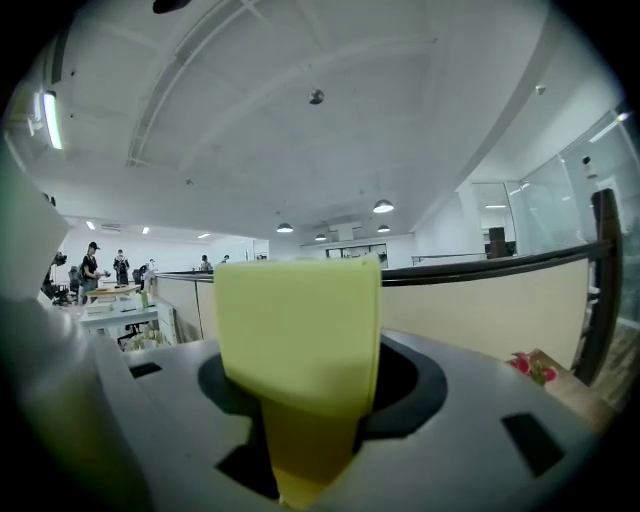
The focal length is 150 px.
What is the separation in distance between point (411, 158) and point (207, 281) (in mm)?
4327

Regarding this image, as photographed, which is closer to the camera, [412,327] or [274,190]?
[412,327]

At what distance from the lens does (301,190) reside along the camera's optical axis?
14.693ft

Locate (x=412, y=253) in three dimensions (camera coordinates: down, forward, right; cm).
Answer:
(0.7, 587.5, 389.9)

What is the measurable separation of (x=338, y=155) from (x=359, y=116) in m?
1.071

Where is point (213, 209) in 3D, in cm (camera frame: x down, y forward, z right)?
(-127.3, 375.3, -312.1)

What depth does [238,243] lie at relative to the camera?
19.317ft

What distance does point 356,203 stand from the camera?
18.052 feet

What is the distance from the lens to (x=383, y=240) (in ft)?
21.026

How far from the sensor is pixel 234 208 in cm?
436.3

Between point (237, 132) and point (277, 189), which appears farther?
point (277, 189)

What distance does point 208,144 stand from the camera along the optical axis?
2175 mm

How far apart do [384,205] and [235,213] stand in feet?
14.455

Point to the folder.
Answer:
(300, 340)

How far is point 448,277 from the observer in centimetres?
29.5

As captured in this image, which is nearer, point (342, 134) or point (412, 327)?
point (412, 327)

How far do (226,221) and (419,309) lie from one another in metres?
5.121

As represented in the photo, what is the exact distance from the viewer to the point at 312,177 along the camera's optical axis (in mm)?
3865
